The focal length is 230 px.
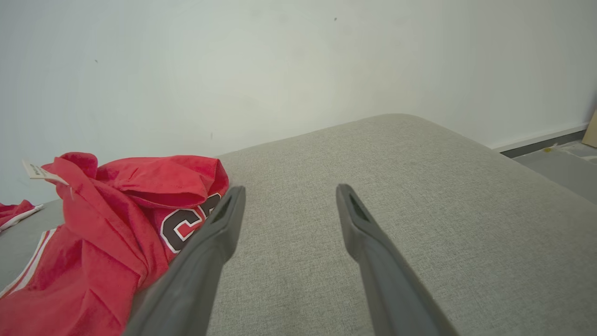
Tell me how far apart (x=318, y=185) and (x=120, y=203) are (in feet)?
0.73

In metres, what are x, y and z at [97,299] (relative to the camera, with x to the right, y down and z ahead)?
(-0.176, 0.099, 0.192)

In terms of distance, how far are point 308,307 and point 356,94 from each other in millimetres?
585

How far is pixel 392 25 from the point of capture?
55.8 cm

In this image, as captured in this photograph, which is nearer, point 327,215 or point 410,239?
point 410,239

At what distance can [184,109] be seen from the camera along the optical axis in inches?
23.52

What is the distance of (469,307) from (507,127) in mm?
833

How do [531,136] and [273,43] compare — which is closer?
[273,43]

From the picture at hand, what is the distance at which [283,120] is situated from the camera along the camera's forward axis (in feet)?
2.10

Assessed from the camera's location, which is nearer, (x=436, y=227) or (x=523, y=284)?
(x=523, y=284)

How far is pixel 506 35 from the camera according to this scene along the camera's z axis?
583mm

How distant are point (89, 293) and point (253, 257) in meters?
0.14

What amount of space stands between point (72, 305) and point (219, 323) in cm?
14.1

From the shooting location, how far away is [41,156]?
1.999 feet

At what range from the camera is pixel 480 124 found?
700 millimetres

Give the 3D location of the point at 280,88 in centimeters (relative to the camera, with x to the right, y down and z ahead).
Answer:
(-4.9, -25.5, 59.8)

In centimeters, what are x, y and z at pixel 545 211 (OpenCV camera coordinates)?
(22.2, 2.3, 19.8)

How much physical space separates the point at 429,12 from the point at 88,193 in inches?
30.05

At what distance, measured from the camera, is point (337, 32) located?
554mm

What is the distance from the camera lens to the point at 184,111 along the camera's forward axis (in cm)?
60.0

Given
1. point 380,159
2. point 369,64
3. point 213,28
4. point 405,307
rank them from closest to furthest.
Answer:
point 405,307, point 380,159, point 213,28, point 369,64

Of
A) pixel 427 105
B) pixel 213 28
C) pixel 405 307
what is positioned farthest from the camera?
pixel 427 105

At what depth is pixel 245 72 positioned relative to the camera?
1.875 ft
